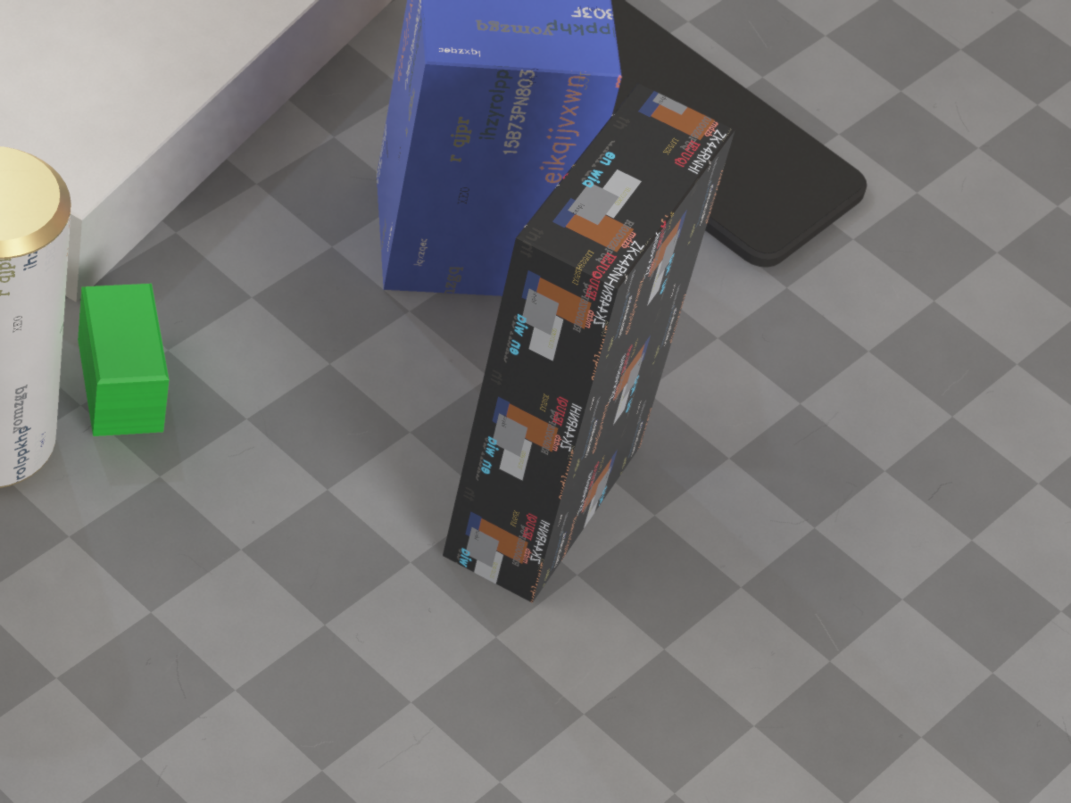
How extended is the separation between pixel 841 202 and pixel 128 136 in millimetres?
306

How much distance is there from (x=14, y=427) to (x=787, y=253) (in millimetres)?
347

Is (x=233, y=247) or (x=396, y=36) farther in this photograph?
(x=396, y=36)

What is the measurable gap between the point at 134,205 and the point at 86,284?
1.43 inches

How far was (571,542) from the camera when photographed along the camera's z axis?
1.129 metres

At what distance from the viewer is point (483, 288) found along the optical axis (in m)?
1.207

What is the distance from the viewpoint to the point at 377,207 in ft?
4.047

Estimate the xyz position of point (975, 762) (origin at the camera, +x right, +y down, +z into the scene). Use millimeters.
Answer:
(162, 133, 1100)

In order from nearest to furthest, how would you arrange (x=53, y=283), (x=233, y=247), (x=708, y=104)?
1. (x=53, y=283)
2. (x=233, y=247)
3. (x=708, y=104)

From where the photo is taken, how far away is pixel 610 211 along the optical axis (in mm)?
1004

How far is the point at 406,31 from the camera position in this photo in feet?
3.833

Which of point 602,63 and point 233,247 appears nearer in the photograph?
point 602,63

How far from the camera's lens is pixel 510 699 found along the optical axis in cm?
108.4

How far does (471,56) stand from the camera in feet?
3.658

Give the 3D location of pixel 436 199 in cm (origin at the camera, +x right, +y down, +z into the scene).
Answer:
(-3.8, -7.9, 116.5)

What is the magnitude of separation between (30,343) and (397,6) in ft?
1.078

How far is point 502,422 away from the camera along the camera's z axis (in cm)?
105.4
